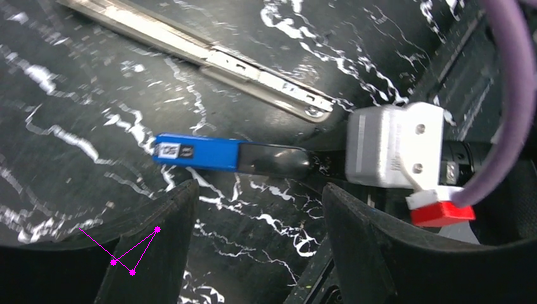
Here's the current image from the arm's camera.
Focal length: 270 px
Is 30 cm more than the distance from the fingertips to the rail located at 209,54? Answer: yep
